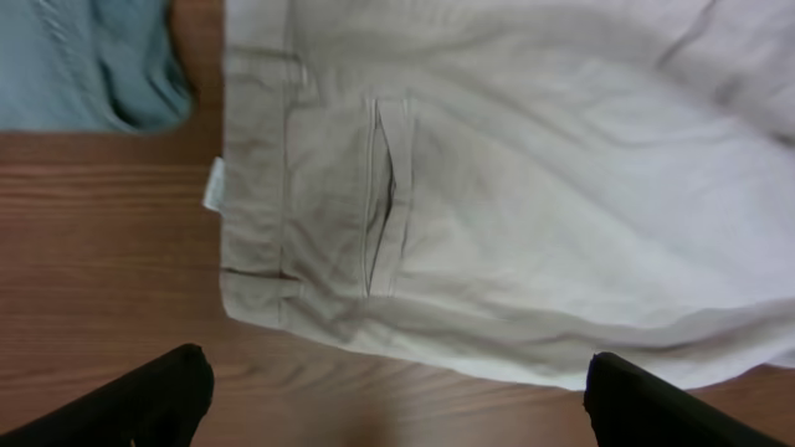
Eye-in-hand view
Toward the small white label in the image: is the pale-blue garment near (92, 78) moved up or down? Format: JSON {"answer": "down"}
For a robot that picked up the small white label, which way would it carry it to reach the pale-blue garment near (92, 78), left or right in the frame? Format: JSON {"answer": "left"}
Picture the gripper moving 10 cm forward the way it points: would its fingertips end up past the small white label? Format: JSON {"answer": false}
